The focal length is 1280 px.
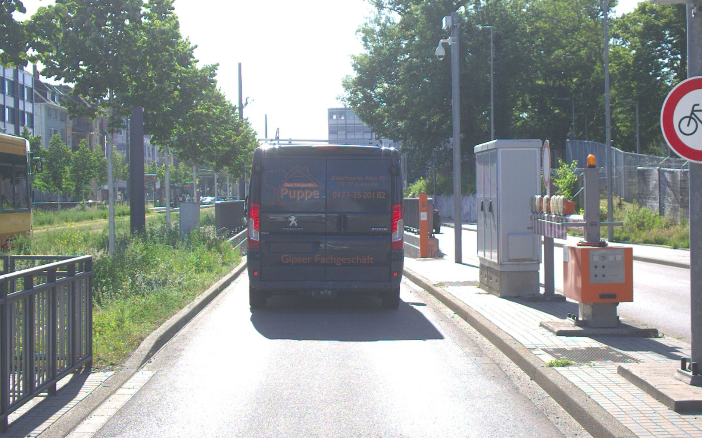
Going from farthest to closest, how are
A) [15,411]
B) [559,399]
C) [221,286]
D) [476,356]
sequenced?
[221,286], [476,356], [559,399], [15,411]

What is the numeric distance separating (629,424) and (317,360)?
13.4 feet

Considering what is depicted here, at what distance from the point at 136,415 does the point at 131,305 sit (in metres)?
5.16

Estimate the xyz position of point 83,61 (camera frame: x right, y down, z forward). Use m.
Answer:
(-4.91, -2.87, 23.45)

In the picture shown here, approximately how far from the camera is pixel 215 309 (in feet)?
52.7

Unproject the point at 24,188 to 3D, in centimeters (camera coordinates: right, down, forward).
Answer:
(-872, -80, 3411)

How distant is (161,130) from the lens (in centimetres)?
3344

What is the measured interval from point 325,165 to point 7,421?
8495mm

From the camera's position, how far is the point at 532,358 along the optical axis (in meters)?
11.1

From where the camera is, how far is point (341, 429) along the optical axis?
26.8ft

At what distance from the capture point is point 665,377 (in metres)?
8.98

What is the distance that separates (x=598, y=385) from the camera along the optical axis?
911 cm

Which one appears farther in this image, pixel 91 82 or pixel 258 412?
pixel 91 82

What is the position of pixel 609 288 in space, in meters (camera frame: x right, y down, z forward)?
(2.50, 0.67, 12.42)

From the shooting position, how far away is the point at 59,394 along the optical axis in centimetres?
918

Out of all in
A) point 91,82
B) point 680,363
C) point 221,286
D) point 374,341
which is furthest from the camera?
point 91,82

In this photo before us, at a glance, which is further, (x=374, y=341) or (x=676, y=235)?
(x=676, y=235)

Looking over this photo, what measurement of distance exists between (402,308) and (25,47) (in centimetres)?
585

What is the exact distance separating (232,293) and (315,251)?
3.50m

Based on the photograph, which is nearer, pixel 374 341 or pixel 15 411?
pixel 15 411

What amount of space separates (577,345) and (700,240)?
23280mm

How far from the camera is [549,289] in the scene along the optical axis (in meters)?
17.5

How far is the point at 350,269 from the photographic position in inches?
624
